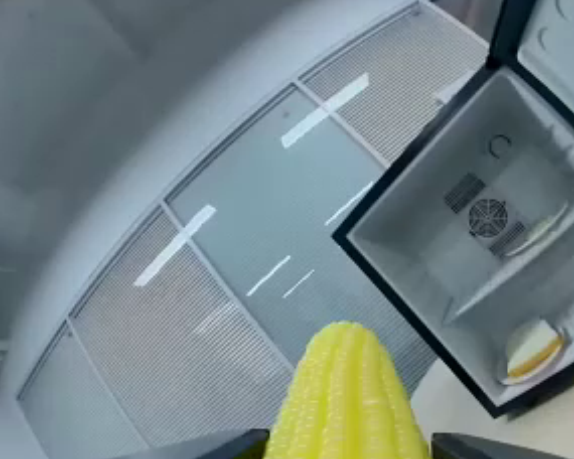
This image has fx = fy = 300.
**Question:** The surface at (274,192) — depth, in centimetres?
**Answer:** 172.8

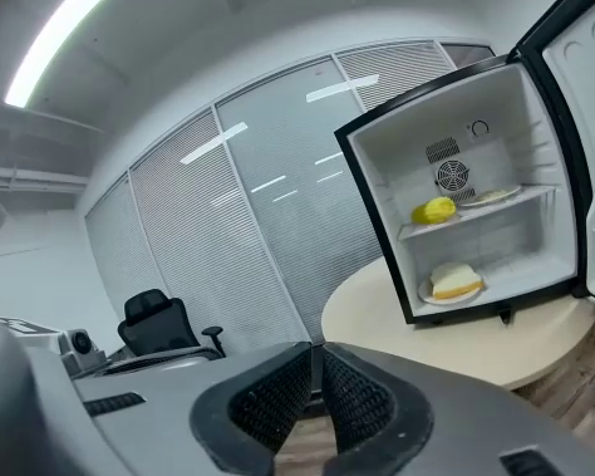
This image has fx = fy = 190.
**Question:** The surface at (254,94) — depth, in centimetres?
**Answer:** 137.6

